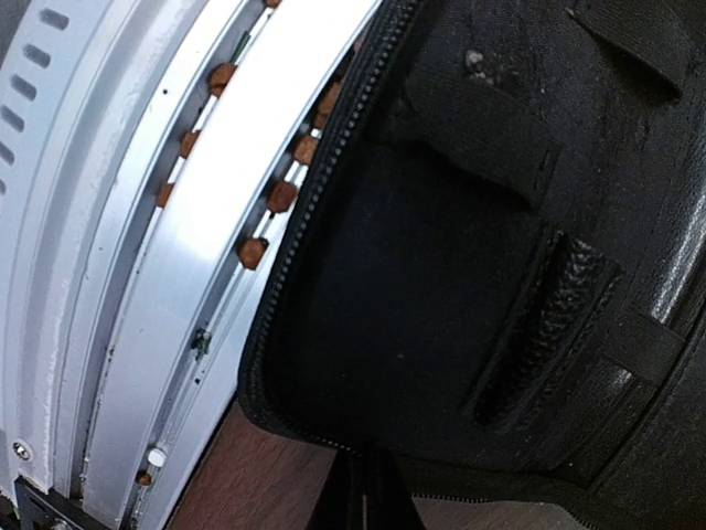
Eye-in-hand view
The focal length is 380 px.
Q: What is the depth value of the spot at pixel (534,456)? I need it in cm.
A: Around 10.1 centimetres.
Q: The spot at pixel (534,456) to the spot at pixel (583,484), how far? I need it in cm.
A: Around 3.3 centimetres.
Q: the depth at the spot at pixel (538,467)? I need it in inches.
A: Around 4.1 inches.
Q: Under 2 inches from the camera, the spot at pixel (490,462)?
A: No.
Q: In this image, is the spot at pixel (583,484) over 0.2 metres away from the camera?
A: No.
